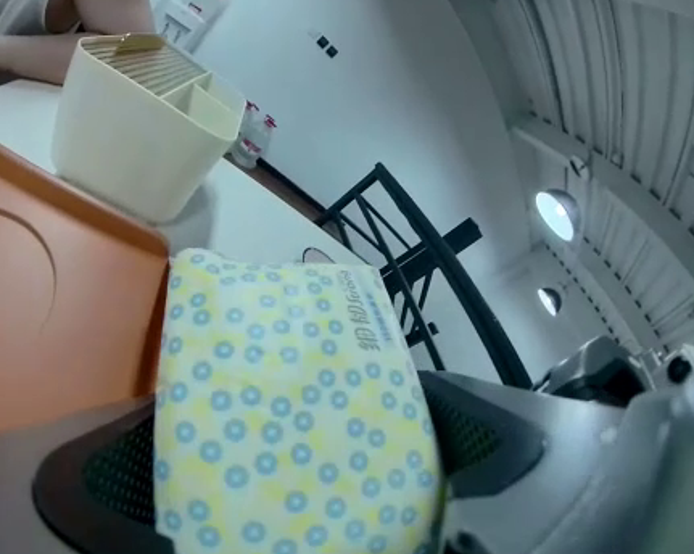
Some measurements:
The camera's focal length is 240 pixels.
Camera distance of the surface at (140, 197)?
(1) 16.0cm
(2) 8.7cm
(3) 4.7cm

1

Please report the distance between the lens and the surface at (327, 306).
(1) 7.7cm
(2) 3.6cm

1

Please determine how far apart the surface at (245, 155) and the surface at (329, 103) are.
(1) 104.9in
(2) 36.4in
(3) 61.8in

2

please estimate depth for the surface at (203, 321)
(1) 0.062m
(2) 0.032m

1

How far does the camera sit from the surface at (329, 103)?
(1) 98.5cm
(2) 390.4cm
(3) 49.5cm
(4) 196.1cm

4

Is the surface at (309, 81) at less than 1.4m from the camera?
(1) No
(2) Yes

1

